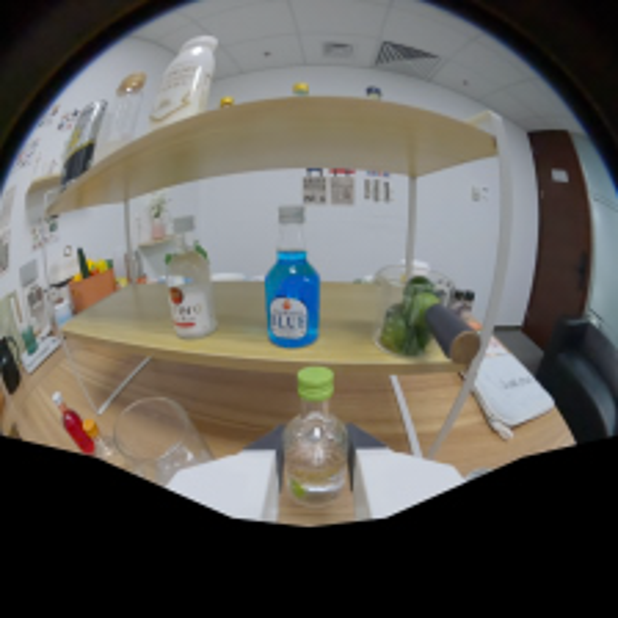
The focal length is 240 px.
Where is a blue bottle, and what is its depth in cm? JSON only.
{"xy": [291, 296], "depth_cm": 15.7}
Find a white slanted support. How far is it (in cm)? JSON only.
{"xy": [462, 401], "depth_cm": 16.2}
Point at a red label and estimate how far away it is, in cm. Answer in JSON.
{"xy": [188, 291], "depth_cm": 16.5}
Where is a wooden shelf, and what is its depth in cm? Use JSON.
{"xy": [235, 343], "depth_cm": 17.9}
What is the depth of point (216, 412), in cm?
30.4
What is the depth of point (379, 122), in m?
0.111
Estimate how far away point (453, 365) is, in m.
0.153
